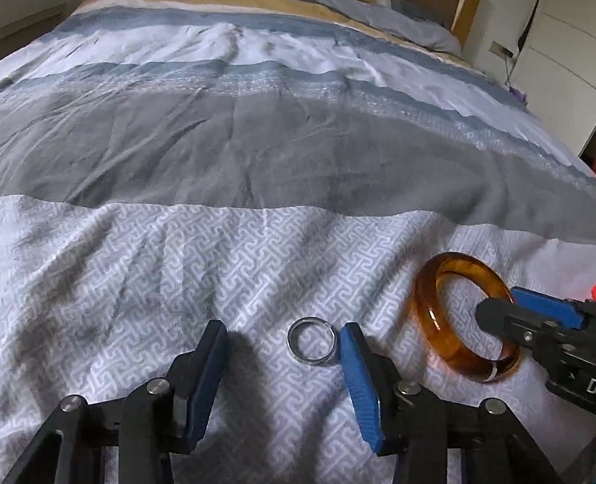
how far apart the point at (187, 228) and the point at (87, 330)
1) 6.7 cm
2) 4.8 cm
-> 1
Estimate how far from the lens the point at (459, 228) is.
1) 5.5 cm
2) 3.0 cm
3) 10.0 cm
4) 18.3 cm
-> 4
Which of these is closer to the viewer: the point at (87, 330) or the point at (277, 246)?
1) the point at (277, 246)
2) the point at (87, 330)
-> 2
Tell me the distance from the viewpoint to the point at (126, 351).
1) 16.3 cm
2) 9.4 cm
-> 2
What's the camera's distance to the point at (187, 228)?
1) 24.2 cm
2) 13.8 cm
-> 2
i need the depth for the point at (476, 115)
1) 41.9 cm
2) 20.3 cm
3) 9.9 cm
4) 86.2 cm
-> 1
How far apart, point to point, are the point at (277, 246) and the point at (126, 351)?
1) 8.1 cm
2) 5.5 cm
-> 1
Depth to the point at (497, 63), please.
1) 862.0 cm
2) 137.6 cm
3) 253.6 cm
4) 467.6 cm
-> 2
